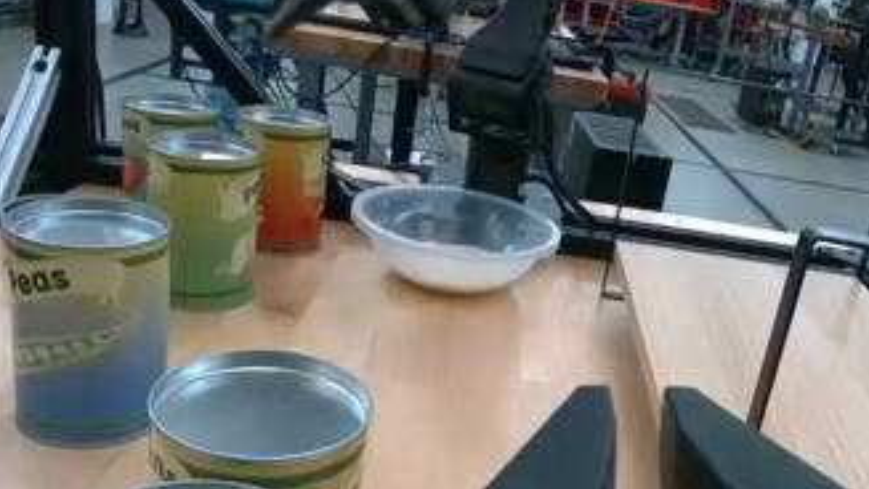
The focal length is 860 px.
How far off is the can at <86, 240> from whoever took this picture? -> 0.36 m
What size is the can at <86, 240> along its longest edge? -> 0.11 m
